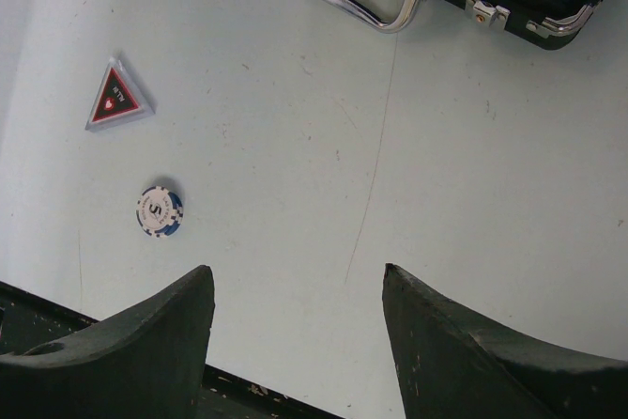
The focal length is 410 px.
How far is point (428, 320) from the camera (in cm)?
9.6
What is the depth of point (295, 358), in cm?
30.3
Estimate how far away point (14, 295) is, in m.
0.404
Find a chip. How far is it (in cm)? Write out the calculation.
Location: (159, 210)
Opposite edges: (159, 186), (159, 237)
Apparent span = 237 - 186 = 51 px
Physical span ≈ 4.3 cm
Distance from the camera = focal length * physical span / apparent span = 410 * 4.3 / 51 = 34.6 cm
